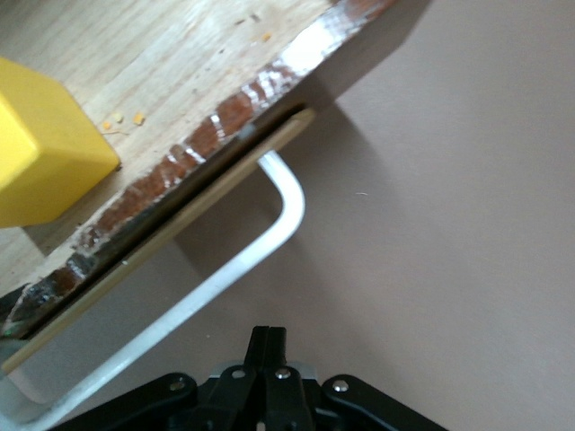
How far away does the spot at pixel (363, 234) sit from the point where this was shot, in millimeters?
278 mm, roughly.

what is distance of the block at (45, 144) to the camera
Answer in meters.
Maybe 0.123 m.

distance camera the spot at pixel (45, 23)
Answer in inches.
It's roughly 6.5 in from the lens.

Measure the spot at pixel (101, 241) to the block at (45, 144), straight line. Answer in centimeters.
Roughly 5.0 cm.

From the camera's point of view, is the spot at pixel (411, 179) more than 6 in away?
Yep.

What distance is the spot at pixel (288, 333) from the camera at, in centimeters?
Maybe 28.8 cm.

